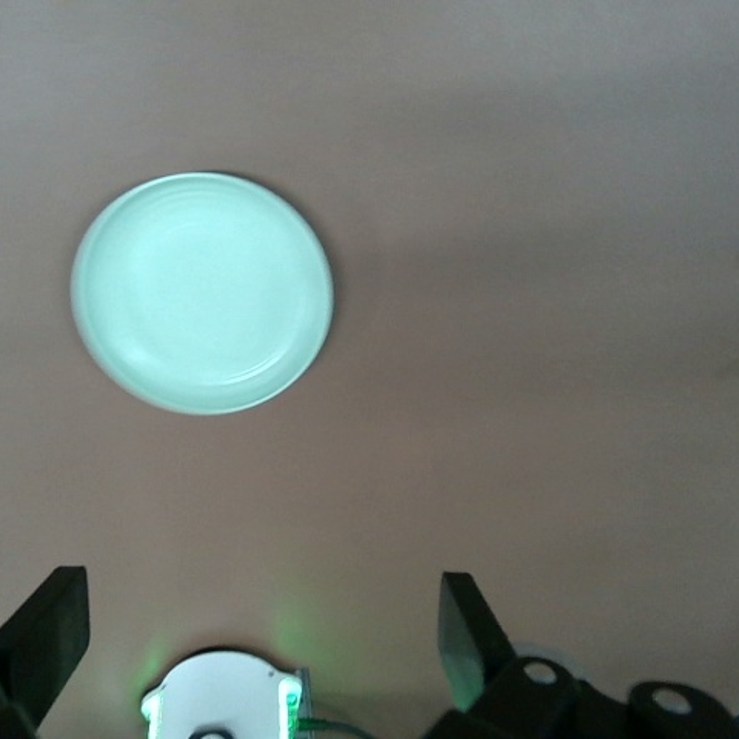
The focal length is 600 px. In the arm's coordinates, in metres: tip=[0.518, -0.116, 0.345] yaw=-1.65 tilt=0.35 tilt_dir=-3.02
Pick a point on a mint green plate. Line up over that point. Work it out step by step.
Mint green plate: at (203, 285)
Going straight down, the gripper lands at: (256, 270)
Error right in the image ~ -0.043 m
Error up in the image ~ -0.010 m
Image right, in the arm's axes = (cos(yaw), sin(yaw)) = (cos(-1.65), sin(-1.65)) = (-0.079, -0.997)
Image up, in the arm's axes = (-sin(yaw), cos(yaw)) = (0.997, -0.079)
Move = error right * image right + error up * image up = -0.043 * (-0.079, -0.997) + (-0.010) * (0.997, -0.079) = (-0.007, 0.044) m
New position = tip + move = (0.518, -0.116) + (-0.007, 0.044) = (0.511, -0.072) m
Distance to move = sqrt((-0.007)**2 + 0.044**2) = 0.045 m
Lined up before the move (within 0.02 m)? 0.045 >= 0.02, so no
